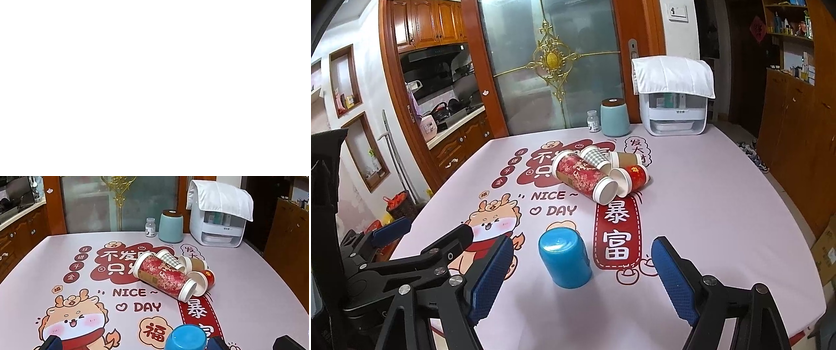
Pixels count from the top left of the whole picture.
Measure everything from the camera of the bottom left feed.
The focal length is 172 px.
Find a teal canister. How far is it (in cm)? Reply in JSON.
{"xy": [170, 227], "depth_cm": 70.0}
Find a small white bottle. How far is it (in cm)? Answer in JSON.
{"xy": [150, 227], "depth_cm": 77.3}
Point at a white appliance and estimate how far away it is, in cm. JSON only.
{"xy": [218, 217], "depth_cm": 66.3}
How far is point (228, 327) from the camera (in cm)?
38.1
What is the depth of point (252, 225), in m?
2.305
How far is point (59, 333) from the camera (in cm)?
37.6
